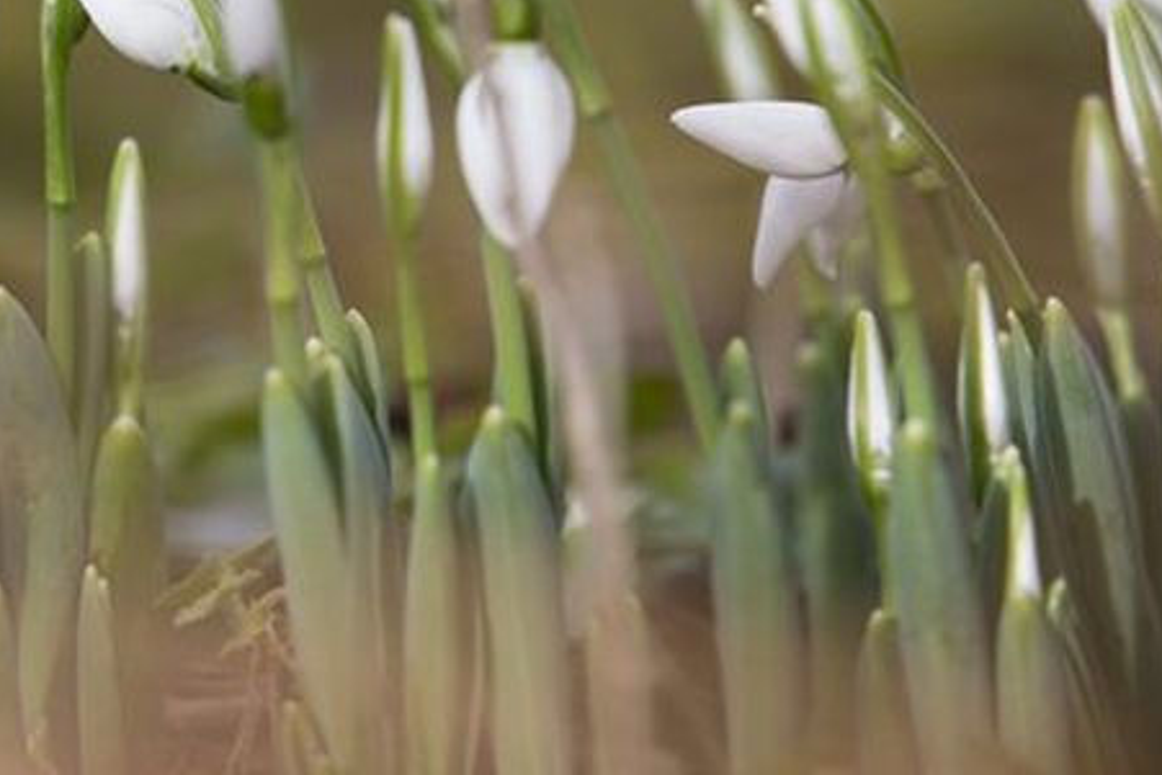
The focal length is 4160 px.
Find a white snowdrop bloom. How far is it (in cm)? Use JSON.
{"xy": [514, 137], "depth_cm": 42.4}
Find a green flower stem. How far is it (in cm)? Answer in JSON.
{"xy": [60, 202], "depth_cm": 43.7}
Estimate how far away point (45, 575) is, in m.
0.438
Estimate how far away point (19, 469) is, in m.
0.438
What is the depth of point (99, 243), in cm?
44.5
